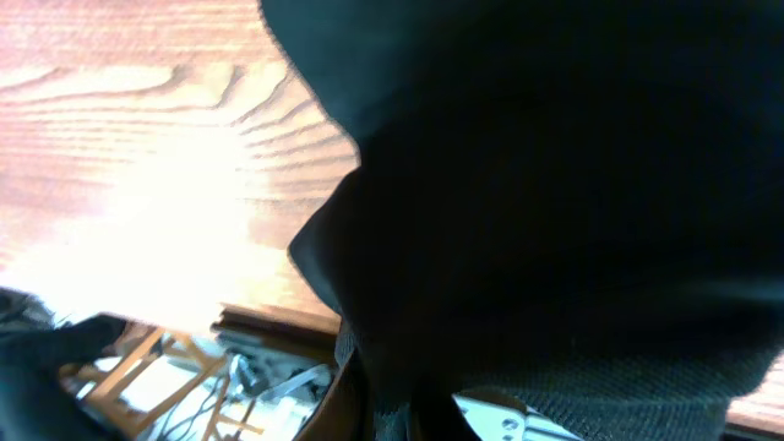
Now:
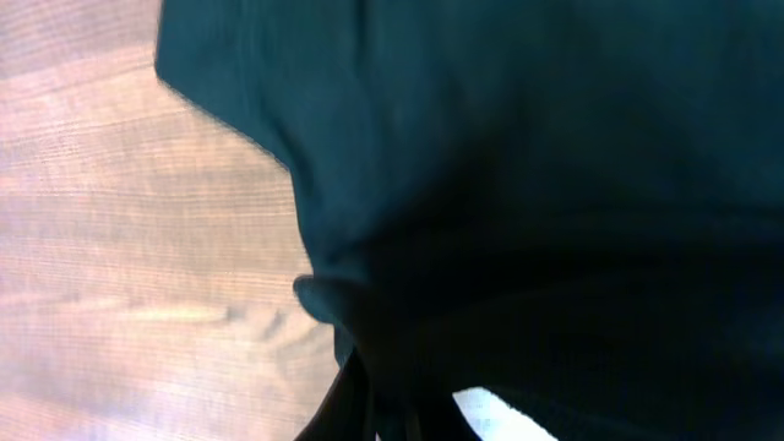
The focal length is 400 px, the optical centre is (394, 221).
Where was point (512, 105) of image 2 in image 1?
out of view
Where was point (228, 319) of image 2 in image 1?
[174, 81]
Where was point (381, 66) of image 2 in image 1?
out of view
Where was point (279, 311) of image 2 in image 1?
[236, 64]
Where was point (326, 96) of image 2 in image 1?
out of view
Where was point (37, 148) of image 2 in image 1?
out of view
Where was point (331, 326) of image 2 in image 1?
[301, 78]
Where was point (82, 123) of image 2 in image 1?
out of view
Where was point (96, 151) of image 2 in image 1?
out of view
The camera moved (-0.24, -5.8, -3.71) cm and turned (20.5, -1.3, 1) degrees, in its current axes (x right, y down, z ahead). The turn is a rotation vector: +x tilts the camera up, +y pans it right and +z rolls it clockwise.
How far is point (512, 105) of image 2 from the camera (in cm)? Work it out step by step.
Match in image 1: out of view, so can't triangulate
Estimated depth: about 15.8 cm
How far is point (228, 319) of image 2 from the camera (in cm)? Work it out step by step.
Match in image 1: (174, 81)
Lens distortion: small
With the camera's turn undone = (174, 81) rotated by (-20.5, 1.3, -1) degrees = (196, 234)
Parallax in y = 234 - 319 = -85 px
Pixels from centre = 234 - 221 = 13 px
Depth = (focal length * move down - pixels from centre * move ahead) / parallax = (400 * (-5.8) - 13 * (-3.71)) / (-85) = (-2320 - (-48.23)) / (-85) = -2271.77 / (-85) = 26.7 cm
